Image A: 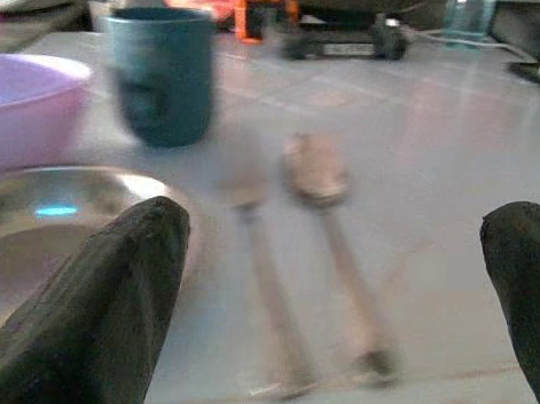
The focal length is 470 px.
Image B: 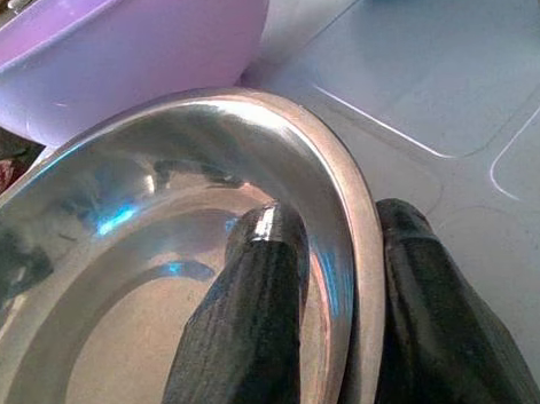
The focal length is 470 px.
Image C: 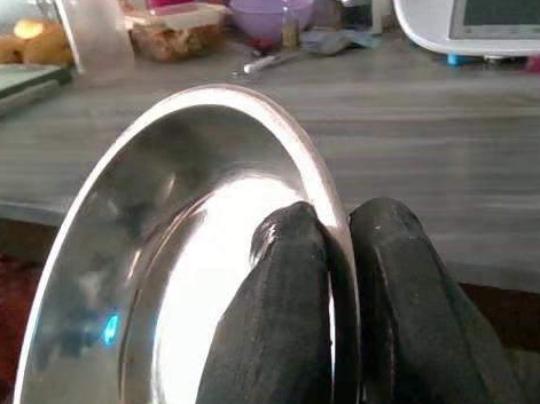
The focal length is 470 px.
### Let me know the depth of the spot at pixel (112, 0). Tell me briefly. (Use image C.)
631 mm, roughly.

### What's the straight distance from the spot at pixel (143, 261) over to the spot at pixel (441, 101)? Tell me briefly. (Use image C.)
Roughly 370 mm.

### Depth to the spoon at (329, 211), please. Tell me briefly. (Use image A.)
The camera is 282 mm from the spoon at (329, 211).

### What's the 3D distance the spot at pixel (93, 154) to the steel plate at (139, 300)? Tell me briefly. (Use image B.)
Roughly 52 mm.

